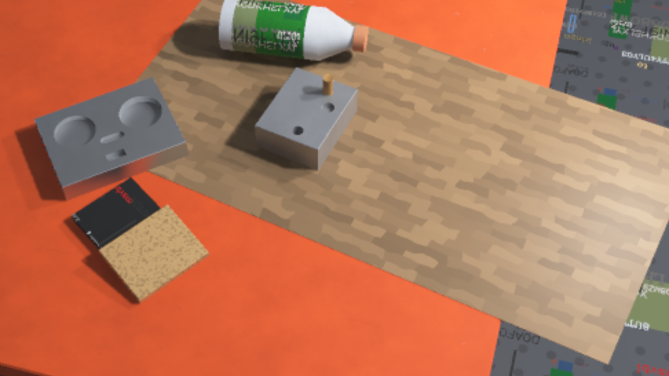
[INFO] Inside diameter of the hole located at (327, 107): 1.4 centimeters
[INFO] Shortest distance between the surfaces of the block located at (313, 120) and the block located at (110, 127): 7.6 centimeters
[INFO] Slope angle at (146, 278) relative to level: 9 deg
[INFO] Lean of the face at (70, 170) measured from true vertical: 90 deg
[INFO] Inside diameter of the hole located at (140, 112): 4.8 centimeters
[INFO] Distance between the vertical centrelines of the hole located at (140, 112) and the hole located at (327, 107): 21.0 centimeters
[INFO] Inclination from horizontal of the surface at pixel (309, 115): 0 deg
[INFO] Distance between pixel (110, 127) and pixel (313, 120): 22.5 centimeters
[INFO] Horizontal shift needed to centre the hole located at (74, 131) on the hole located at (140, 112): 7.6 centimeters
